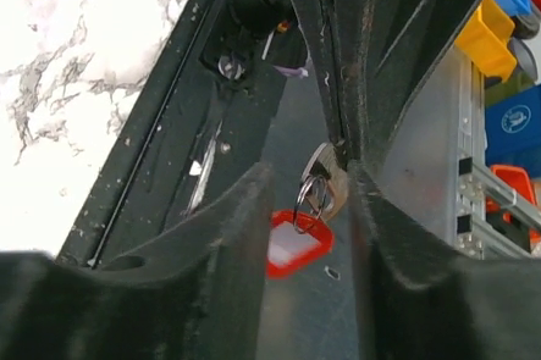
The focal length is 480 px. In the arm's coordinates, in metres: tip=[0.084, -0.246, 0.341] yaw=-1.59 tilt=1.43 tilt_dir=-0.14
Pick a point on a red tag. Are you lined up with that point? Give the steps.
Red tag: pixel (309, 248)
Spot straight below the gripper: (310, 174)
Error right in the image ≈ 0.009 m
Error up in the image ≈ -0.020 m
Image right, in the arm's axes = (cos(yaw), sin(yaw)) = (cos(-1.59), sin(-1.59)) = (-0.019, -1.000)
Image up, in the arm's axes = (-sin(yaw), cos(yaw)) = (1.000, -0.019)
Move = error right × image right + error up × image up = 0.009 × (-0.019, -1.000) + (-0.020) × (1.000, -0.019) = (-0.020, -0.009) m
Target = tip + move = (0.084, -0.246) + (-0.020, -0.009) = (0.064, -0.255) m
Length of the move = √((-0.020)² + (-0.009)²) = 0.022 m
Lined up (within 0.02 m)? 0.022 ≥ 0.02, so no
